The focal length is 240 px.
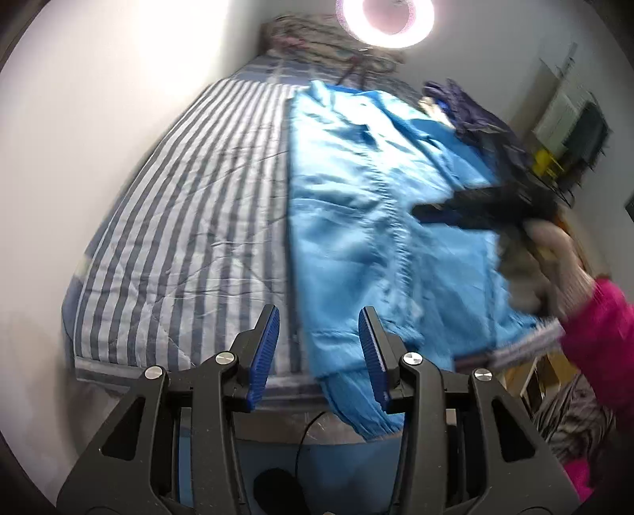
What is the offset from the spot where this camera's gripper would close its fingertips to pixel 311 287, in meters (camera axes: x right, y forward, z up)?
(-0.004, 0.100, 0.002)

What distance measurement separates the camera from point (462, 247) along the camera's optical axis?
0.356 metres

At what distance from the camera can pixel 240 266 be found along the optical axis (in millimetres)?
246

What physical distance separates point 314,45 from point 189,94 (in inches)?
34.88

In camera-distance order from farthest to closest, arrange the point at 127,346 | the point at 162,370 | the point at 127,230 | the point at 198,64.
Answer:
the point at 198,64 → the point at 127,230 → the point at 127,346 → the point at 162,370

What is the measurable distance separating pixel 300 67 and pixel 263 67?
0.661ft

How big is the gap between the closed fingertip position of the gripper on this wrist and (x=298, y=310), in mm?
107

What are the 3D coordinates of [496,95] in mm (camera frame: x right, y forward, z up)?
(1698, 1473, 1484)

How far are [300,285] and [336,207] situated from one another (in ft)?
0.409

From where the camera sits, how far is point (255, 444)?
370 millimetres

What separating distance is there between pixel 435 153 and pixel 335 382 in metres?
0.539

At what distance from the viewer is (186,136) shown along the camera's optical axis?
1.151 feet

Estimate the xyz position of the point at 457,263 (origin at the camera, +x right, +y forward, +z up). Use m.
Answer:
(0.217, 0.332, -0.017)

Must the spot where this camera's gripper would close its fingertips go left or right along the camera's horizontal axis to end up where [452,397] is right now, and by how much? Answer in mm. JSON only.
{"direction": "right", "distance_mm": 45}

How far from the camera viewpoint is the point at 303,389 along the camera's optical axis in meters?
0.192

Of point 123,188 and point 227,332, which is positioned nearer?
point 227,332

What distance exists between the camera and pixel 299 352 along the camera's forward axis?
210 mm

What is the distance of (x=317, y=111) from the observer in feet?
1.569

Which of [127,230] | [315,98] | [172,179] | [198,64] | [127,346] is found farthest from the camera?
[315,98]

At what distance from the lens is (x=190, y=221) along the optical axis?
10.24 inches

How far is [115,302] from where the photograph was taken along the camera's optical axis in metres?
0.184

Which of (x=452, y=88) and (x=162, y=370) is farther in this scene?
(x=452, y=88)

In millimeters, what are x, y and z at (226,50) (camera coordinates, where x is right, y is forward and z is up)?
(-283, 537, 638)

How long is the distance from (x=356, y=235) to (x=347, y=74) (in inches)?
27.24

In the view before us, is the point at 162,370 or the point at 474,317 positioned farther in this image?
the point at 474,317

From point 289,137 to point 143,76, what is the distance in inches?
11.24

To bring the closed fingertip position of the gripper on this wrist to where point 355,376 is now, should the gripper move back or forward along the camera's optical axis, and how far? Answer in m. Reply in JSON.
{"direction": "forward", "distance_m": 0.052}
